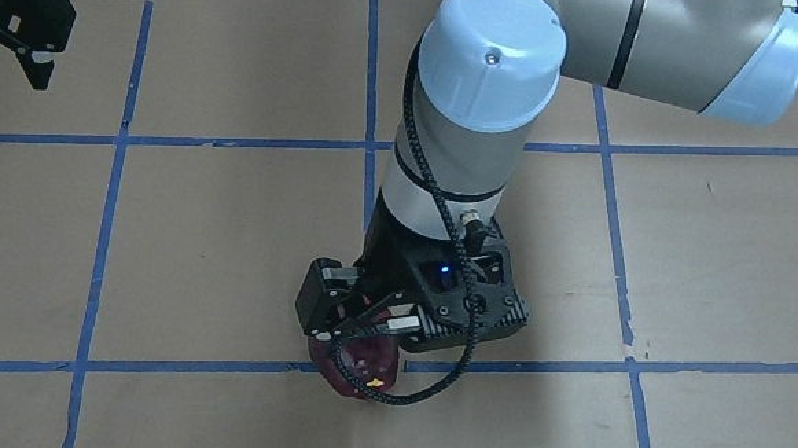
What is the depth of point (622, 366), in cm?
86.6
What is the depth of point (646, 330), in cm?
88.1
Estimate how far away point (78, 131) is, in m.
0.961
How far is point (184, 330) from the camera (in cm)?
86.1
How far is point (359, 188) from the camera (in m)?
0.944
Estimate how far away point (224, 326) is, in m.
0.867
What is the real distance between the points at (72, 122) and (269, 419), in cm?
37.9
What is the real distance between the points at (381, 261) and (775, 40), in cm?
28.4
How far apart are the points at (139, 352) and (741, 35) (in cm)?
57.0
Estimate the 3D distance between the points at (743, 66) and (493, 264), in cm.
19.7
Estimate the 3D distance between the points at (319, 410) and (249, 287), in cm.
13.9
